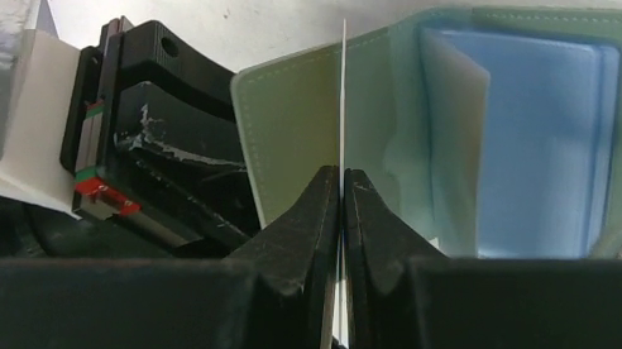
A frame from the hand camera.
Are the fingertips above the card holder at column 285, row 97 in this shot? No.
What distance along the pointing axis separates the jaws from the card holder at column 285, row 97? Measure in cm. Approximately 1.2cm.
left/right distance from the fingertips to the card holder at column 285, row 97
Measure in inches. Best guess: 0.6in left.
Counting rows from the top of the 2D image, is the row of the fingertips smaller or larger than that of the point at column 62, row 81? The row number is larger for the fingertips.
